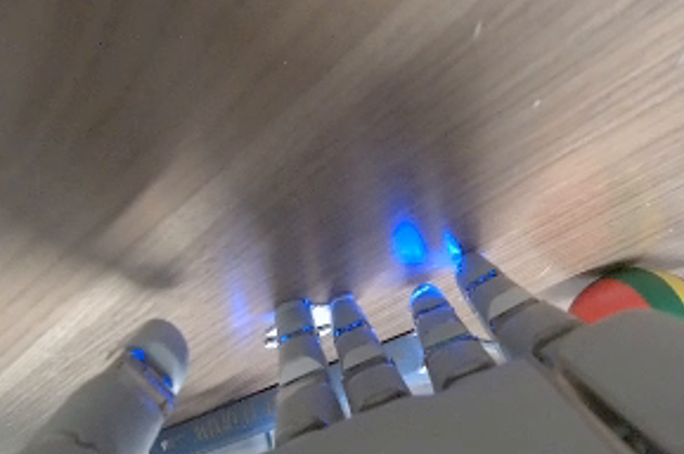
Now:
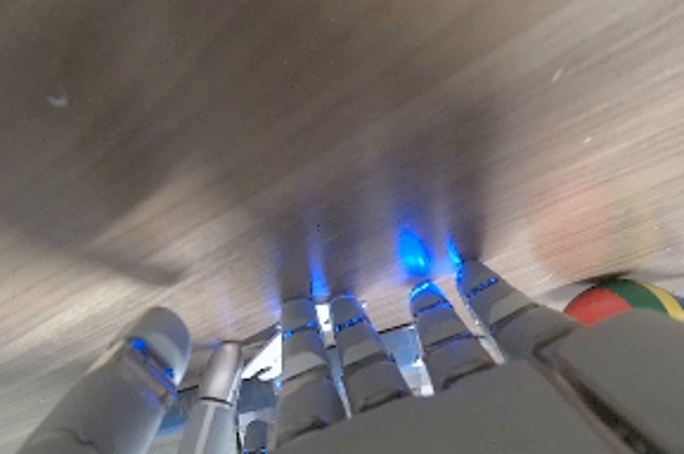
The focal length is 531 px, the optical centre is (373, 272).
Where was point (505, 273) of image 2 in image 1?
[503, 264]
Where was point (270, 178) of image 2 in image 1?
[216, 165]
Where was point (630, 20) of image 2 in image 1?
out of view
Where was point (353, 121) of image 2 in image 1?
[281, 95]
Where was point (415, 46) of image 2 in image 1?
[317, 5]
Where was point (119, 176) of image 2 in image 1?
[63, 170]
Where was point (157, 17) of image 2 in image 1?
out of view
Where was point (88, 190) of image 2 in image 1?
[37, 187]
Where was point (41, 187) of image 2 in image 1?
out of view
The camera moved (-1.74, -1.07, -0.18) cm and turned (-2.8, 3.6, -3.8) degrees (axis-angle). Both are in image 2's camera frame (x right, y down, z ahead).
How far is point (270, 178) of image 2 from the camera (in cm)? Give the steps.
In image 1: (216, 165)
Lens distortion: small, but non-square pixels can throw off triangulation
Depth ≈ 11.1 cm
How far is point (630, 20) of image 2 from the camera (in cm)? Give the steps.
In image 1: out of view, so can't triangulate
Depth ≈ 8.4 cm
